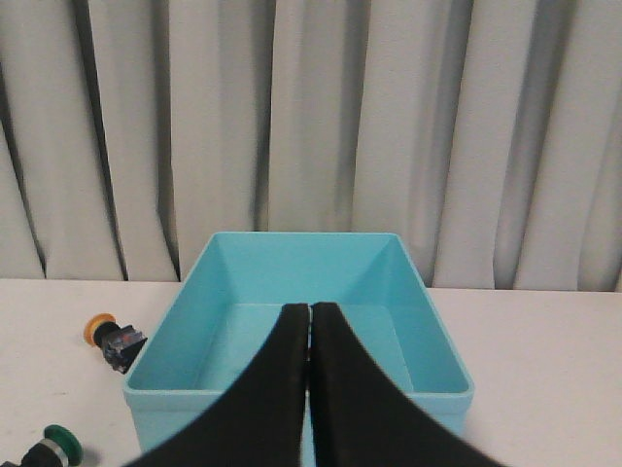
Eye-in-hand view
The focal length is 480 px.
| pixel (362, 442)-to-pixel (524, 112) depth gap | 0.54 meters. |
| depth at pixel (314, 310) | 0.11 meters. |
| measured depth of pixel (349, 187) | 0.65 meters. |
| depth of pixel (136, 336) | 0.51 meters. |
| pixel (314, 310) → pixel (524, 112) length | 0.58 meters. |
